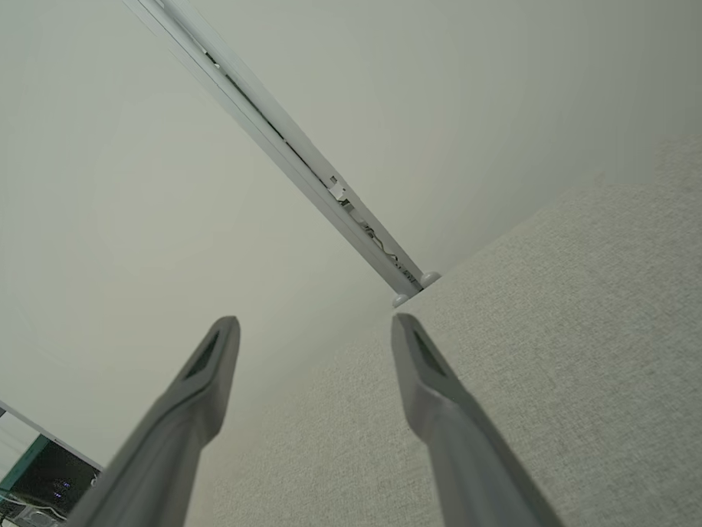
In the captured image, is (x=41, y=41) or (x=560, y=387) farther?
(x=41, y=41)

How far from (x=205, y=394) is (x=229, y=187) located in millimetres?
648

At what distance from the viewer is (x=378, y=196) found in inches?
27.16

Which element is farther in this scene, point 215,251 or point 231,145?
point 215,251

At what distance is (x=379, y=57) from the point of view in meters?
0.602

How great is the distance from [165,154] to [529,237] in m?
0.586

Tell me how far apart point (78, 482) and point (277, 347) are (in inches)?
56.88

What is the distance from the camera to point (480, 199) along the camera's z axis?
0.693m

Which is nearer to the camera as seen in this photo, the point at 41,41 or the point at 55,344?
the point at 41,41

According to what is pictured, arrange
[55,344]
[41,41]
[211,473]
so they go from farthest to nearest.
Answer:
[55,344] → [41,41] → [211,473]

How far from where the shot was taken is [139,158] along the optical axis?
2.124 feet

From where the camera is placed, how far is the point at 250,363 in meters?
0.815

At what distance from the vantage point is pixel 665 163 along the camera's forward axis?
1.111ft

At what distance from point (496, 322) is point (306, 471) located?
0.682 ft

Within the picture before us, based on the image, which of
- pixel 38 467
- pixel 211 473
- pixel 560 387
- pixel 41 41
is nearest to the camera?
pixel 560 387

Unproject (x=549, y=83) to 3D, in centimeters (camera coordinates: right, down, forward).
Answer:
(29.8, -27.1, 62.0)

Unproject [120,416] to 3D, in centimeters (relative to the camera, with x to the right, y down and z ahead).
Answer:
(-58.8, 39.1, 87.7)

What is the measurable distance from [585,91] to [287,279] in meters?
0.576

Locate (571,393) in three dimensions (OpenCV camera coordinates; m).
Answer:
(0.126, 0.075, 0.223)

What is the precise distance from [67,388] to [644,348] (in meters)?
1.097

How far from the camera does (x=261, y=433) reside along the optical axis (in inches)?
17.22

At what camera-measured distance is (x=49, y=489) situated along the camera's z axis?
4.651 ft

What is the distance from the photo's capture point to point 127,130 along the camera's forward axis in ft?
2.065
